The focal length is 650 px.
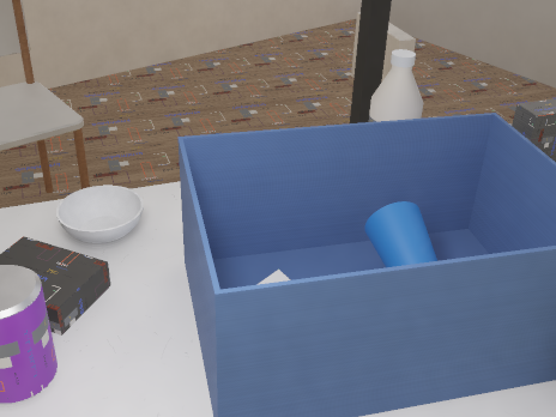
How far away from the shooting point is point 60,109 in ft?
7.066

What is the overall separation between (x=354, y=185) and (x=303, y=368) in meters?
0.288

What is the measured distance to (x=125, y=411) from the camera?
1.988 ft

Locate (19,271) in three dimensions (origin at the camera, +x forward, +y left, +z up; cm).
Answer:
(59.7, 23.5, -5.7)

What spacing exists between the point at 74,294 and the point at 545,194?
1.672 feet

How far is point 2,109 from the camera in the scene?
84.21 inches

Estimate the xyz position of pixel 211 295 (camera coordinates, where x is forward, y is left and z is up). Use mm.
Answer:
(512, 52, -68)

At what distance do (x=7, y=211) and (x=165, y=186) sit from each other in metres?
0.212

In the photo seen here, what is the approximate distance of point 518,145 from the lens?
28.76 inches

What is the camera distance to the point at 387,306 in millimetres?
536

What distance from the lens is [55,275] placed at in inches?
27.92

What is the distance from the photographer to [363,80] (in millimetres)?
2490

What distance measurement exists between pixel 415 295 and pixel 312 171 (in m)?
0.257

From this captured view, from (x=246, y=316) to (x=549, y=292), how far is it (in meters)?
0.275

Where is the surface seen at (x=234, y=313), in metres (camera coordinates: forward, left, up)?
(0.501, 0.033, -0.080)

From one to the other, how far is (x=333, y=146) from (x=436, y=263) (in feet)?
0.835

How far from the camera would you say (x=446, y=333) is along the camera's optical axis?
57.3 cm

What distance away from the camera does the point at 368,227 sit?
724 millimetres
